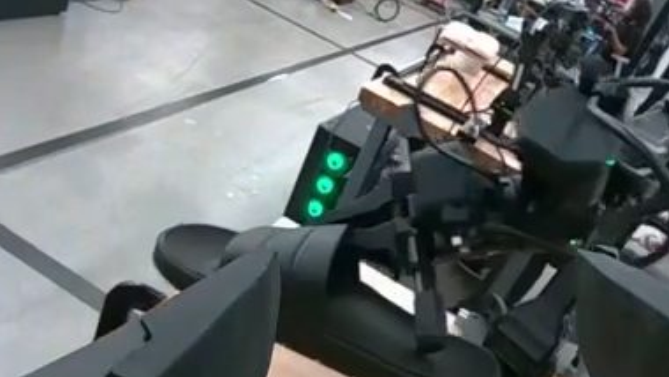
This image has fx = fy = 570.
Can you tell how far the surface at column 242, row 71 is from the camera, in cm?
around 368cm

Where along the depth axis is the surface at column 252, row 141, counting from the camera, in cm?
around 298cm

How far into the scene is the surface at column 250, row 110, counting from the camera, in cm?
around 327cm

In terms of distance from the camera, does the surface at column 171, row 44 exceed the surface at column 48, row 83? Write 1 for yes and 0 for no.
1

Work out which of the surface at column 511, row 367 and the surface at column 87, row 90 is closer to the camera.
the surface at column 511, row 367

